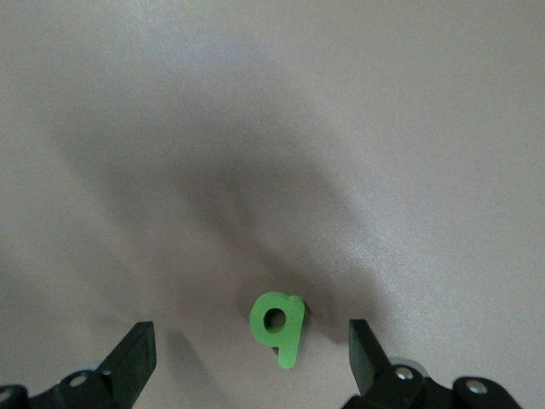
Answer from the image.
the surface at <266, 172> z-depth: 15.3 cm
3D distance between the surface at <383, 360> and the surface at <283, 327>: 4.9 cm
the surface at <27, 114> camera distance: 15.6 cm
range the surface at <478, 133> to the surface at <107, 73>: 17.3 cm
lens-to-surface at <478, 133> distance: 14.8 cm
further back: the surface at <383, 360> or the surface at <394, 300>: the surface at <394, 300>
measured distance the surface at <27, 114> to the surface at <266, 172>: 11.8 cm
